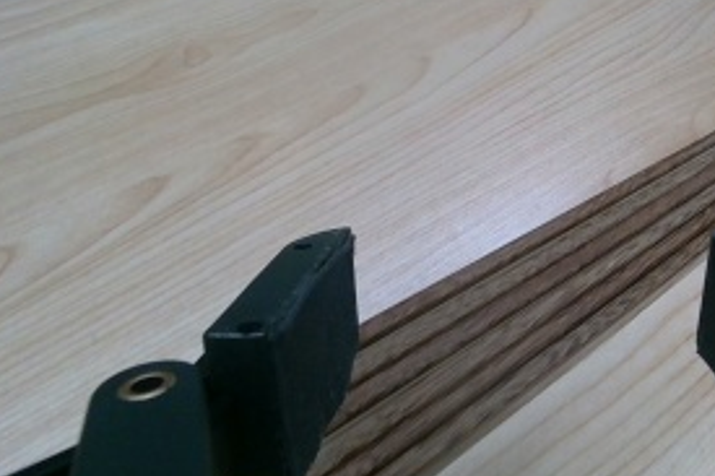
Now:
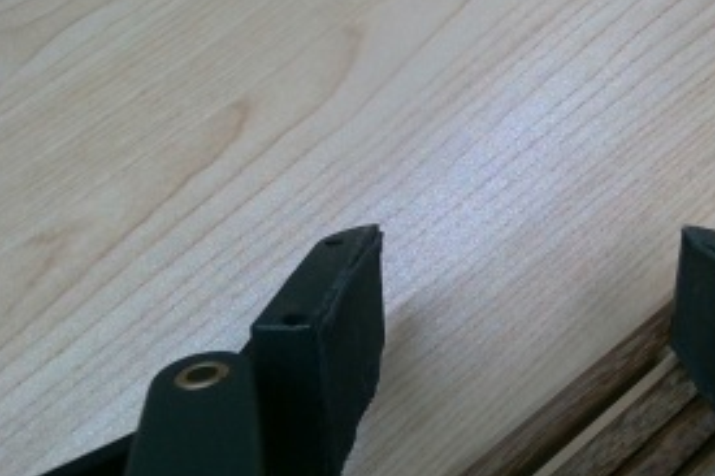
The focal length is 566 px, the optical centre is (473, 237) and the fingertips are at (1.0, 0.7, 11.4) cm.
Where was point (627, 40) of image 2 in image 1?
[579, 77]
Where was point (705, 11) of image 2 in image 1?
[624, 69]
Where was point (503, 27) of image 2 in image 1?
[510, 64]
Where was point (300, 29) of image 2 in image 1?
[394, 55]
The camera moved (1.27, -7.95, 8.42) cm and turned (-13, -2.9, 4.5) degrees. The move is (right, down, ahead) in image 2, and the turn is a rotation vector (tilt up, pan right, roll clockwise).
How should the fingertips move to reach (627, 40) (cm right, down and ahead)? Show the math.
Match in image 1: (579, 77)
Lens distortion: small
With the camera's turn undone = (579, 77) rotated by (13, 2.9, -4.5) degrees = (601, -87)
Shift in y = -87 - 40 = -127 px
Pixels from centre = -87 - 237 = -324 px
Depth = (focal length · move down - pixels from centre · move ahead) / shift = (566 · (-7.95) - (-324) · 8.42) / (-127) = (-4499.7 - (-2728.08)) / (-127) = -1771.62 / (-127) = 13.9 cm
Right of the camera = (x - centre x) · depth / focal length = (627 - 473) · 13.9 / 566 = 3.8 cm
Down from the camera = (y - centre y) · depth / focal length = (40 - 237) · 13.9 / 566 = -4.8 cm
From the fingertips = (right, down, depth) - fingertips = (3.8, -4.8, 13.9) - (1.0, 0.7, 11.4) = (2.8, -5.5, 2.5) cm
Between the fingers? no
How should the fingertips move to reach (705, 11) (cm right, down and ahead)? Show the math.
Match in image 1: (624, 69)
Lens distortion: small
With the camera's turn undone = (624, 69) rotated by (13, 2.9, -4.5) degrees = (652, -102)
Shift in y = -102 - 11 = -113 px
Pixels from centre = -102 - 237 = -339 px
Depth = (focal length · move down - pixels from centre · move ahead) / shift = (566 · (-7.95) - (-339) · 8.42) / (-113) = (-4499.7 - (-2854.38)) / (-113) = -1645.32 / (-113) = 14.6 cm
Right of the camera = (x - centre x) · depth / focal length = (705 - 473) · 14.6 / 566 = 6.0 cm
Down from the camera = (y - centre y) · depth / focal length = (11 - 237) · 14.6 / 566 = -5.8 cm
From the fingertips = (right, down, depth) - fingertips = (6.0, -5.8, 14.6) - (1.0, 0.7, 11.4) = (5.0, -6.5, 3.2) cm
Between the fingers? no
